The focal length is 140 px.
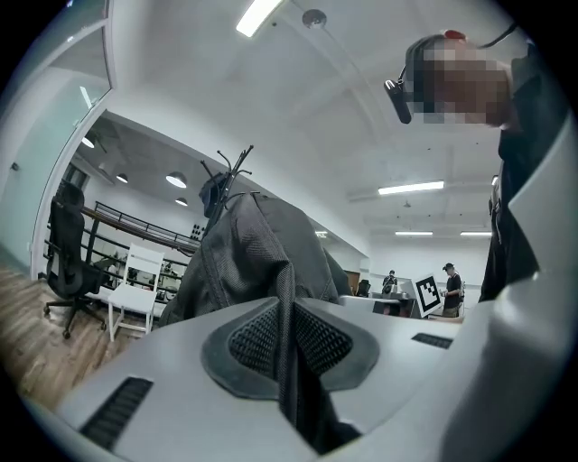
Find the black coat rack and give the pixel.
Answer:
(230, 168)

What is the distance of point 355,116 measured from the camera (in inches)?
69.53

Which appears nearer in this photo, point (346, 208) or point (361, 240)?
point (346, 208)

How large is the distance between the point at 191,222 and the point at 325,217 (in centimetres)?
648.6

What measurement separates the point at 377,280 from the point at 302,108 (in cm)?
604.8

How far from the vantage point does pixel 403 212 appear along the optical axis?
3.434 m

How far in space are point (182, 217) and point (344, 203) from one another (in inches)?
268.69

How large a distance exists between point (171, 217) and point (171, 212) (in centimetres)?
24.4

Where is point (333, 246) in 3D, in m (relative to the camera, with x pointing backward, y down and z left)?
(-5.704, 0.733, -1.988)

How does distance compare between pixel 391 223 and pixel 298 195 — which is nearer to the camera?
pixel 298 195

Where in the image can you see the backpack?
(263, 254)

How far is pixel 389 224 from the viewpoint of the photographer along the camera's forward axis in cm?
429.1

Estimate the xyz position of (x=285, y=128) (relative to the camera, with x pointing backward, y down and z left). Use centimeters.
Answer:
(-228.3, -196.5, 3.6)

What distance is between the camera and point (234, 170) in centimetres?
73.0

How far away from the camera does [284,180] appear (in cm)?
229.9

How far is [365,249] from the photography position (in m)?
4.809

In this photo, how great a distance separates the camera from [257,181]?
1.964m

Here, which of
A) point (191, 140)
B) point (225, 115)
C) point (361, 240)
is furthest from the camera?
point (361, 240)

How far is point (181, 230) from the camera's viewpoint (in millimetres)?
5524
